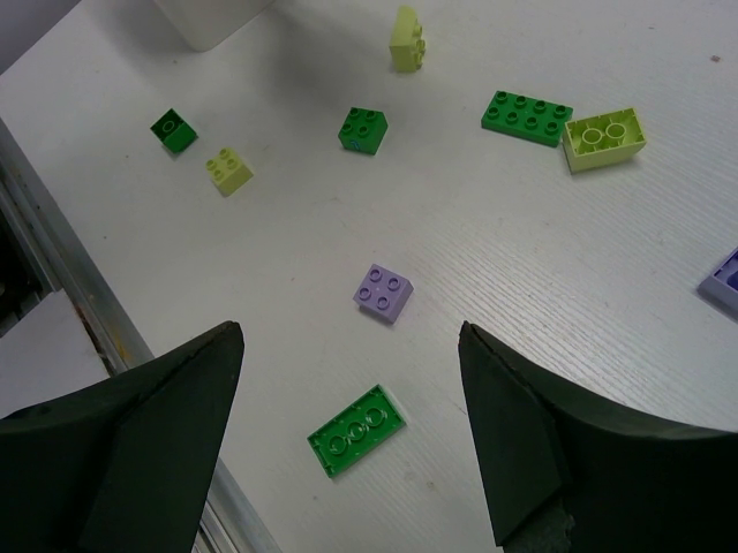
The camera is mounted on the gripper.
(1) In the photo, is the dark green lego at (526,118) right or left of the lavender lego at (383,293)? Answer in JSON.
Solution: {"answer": "right"}
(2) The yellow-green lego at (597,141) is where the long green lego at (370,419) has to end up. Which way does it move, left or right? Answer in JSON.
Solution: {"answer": "right"}
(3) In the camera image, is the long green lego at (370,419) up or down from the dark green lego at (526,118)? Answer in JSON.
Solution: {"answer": "down"}
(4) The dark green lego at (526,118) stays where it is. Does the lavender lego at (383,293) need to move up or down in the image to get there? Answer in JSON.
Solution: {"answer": "up"}
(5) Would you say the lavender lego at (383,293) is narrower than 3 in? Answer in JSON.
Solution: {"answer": true}
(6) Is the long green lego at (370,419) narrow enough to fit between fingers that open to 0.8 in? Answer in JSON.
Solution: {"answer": false}
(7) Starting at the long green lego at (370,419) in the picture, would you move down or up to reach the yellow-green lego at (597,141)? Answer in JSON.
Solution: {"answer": "up"}
